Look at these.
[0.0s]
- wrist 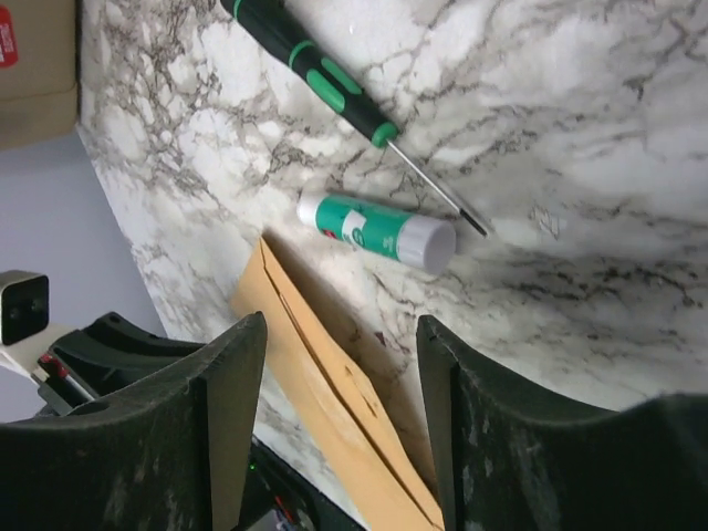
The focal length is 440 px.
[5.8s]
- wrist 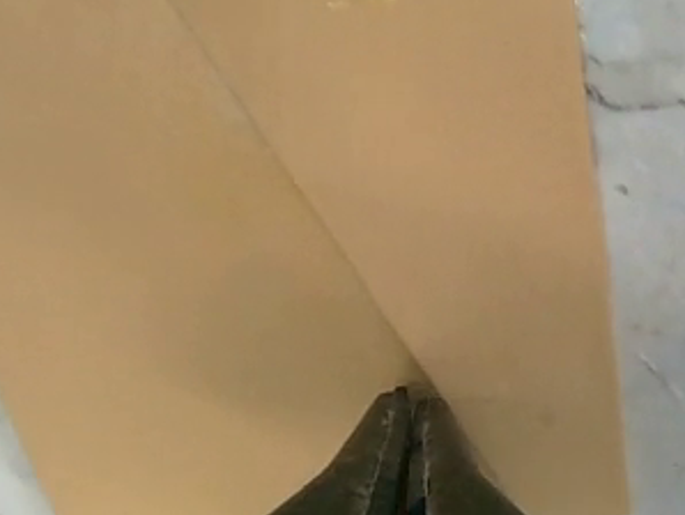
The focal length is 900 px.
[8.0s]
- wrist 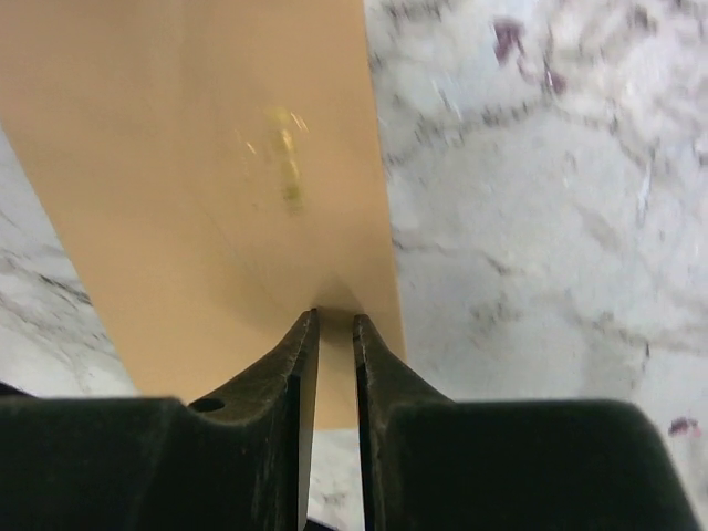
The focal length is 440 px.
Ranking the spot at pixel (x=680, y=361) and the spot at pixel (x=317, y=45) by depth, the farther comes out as the spot at pixel (x=680, y=361).
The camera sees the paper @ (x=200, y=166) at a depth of 4.9 inches.
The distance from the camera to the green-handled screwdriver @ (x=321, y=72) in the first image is 6.3 inches.
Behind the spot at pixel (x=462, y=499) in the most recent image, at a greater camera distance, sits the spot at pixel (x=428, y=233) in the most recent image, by 4.1 inches.
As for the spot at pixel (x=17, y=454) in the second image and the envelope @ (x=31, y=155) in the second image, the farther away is the spot at pixel (x=17, y=454) in the second image.
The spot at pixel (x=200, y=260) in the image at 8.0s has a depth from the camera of 5.6 inches.
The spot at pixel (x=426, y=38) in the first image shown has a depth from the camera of 5.4 inches.
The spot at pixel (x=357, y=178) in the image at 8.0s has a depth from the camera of 4.9 inches.
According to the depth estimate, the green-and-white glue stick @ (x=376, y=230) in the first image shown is 6.4 inches from the camera.
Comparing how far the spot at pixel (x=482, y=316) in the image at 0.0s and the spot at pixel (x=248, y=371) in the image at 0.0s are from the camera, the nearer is the spot at pixel (x=248, y=371) in the image at 0.0s.
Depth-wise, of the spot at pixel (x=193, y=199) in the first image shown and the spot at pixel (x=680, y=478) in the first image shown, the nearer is the spot at pixel (x=680, y=478) in the first image shown.
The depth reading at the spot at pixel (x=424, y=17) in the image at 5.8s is 5.0 inches.
